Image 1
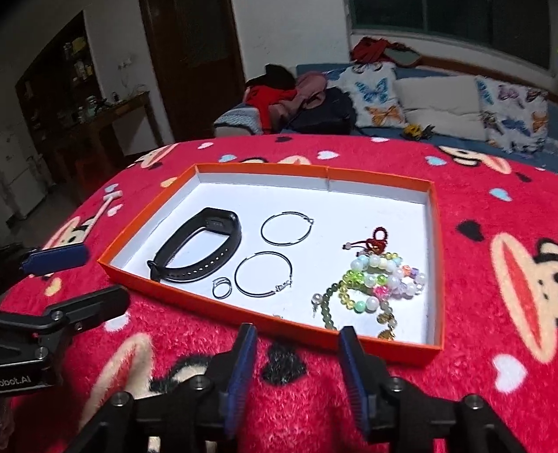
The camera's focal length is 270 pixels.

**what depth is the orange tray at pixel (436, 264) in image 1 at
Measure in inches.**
7.1

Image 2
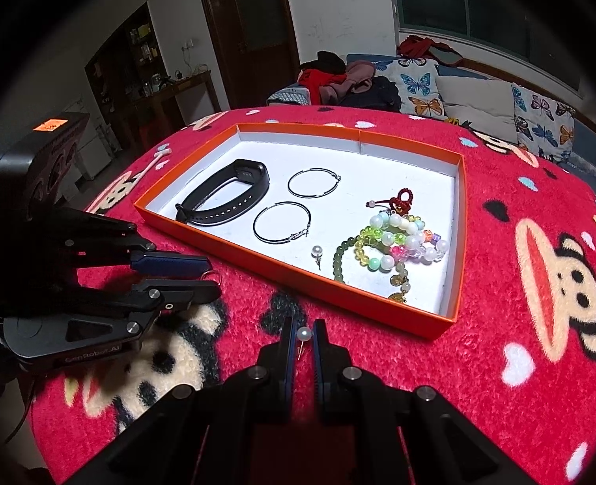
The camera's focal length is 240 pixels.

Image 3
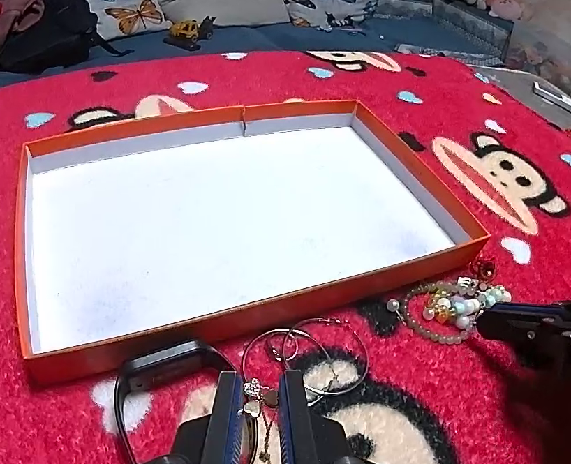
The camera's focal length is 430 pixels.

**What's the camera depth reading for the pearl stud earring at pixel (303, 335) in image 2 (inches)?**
4.9

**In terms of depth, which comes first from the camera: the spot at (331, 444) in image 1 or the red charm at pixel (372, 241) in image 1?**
spot at (331, 444) in image 1

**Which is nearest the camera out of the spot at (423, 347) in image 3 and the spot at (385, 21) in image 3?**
spot at (423, 347) in image 3

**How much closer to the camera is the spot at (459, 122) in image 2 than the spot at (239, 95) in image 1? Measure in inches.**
39.7

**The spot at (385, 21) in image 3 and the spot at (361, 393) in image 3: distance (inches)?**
86.4

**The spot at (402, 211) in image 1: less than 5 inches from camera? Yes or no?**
No.

